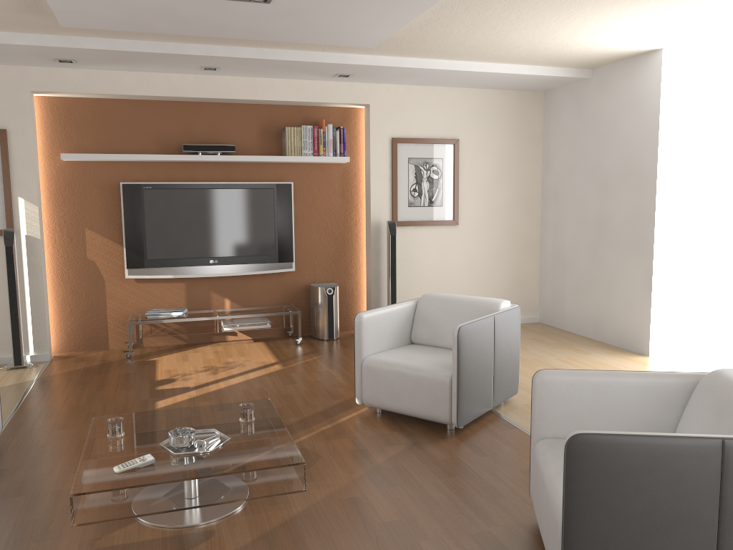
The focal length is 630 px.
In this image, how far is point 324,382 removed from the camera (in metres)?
4.85

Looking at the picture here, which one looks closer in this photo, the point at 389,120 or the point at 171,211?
the point at 171,211

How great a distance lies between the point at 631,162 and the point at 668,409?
3.55m

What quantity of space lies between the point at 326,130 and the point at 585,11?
2760 mm

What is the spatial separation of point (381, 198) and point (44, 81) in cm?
317

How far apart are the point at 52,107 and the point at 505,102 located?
438 cm

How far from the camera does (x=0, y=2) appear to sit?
3.86 meters

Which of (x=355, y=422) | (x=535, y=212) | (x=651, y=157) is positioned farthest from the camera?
(x=535, y=212)

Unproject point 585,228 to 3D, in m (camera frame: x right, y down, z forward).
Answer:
(2.16, -0.45, 6.25)

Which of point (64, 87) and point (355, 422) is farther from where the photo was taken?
point (64, 87)

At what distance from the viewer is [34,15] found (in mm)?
4135

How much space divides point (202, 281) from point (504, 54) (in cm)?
346

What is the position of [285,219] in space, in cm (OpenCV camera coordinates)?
(-80, -55, 627)

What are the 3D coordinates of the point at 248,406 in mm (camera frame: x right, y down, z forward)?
(-590, 659, 3182)

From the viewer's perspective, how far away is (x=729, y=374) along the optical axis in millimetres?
2443

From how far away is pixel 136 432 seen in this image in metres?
3.00

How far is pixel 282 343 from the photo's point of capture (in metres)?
6.16

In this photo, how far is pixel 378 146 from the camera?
6316mm

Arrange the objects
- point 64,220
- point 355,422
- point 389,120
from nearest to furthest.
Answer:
point 355,422 → point 64,220 → point 389,120

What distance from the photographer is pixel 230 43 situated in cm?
492

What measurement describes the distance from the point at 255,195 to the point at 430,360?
2.95 metres

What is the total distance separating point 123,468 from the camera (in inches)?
101

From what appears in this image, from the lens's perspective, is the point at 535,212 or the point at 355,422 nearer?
the point at 355,422
